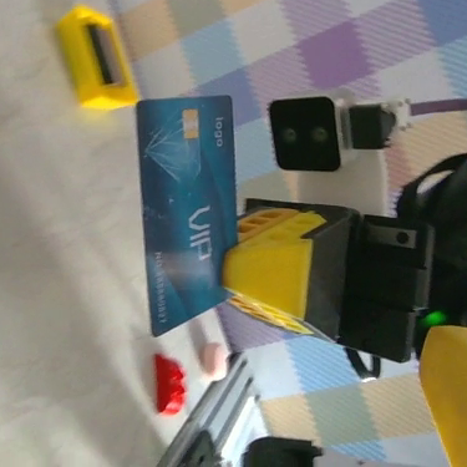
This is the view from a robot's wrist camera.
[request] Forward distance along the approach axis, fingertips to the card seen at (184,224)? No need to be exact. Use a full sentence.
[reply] The forward distance from the fingertips along the gripper's axis to the card seen at (184,224) is 87 mm.
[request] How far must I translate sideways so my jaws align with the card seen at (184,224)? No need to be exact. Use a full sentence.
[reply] Laterally, the card seen at (184,224) lies away from the gripper tips by 3 mm to the right.
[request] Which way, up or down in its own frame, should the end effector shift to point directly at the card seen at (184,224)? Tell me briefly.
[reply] It's down.
